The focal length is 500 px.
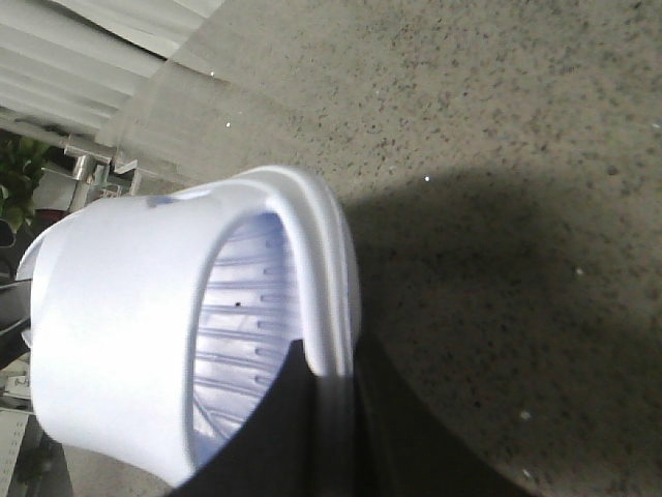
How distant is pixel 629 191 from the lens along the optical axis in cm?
15.4

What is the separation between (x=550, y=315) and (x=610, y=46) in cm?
9.3

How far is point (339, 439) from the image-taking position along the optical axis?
3.63 inches

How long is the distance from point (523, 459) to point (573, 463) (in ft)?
0.053

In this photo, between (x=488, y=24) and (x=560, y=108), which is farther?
(x=488, y=24)

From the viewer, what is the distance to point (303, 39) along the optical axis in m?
0.398

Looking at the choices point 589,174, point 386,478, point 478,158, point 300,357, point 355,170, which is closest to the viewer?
point 386,478

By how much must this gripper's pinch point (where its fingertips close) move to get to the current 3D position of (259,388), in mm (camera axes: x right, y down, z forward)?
(-24, 14, 38)

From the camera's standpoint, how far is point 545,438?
0.153 m

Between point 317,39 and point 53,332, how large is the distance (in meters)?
0.299

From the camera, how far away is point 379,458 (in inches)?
2.76

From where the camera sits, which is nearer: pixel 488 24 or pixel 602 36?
pixel 602 36

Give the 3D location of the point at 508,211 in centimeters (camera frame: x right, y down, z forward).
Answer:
(6.4, -1.0, 18.8)

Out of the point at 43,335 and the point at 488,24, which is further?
the point at 488,24

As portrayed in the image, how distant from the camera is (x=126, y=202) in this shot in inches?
6.30

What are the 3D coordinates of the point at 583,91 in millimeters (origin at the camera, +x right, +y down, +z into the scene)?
(86, -50, 176)

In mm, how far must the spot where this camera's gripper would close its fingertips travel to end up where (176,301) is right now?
43

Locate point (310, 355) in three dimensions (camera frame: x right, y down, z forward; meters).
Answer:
(-0.005, 0.023, 0.100)

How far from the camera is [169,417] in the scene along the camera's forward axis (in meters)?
0.119

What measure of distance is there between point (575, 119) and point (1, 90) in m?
1.599

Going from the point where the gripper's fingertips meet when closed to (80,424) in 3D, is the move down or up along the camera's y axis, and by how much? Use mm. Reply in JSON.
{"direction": "down", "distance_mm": 19}

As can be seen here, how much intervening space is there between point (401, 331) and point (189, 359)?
117 mm

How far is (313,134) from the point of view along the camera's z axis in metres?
0.337

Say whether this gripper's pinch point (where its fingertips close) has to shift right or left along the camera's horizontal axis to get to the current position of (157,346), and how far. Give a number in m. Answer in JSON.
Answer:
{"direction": "left", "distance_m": 0.044}

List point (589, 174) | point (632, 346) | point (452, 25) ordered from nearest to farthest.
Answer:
point (632, 346), point (589, 174), point (452, 25)

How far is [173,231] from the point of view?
13.6cm

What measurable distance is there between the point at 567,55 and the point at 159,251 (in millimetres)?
157
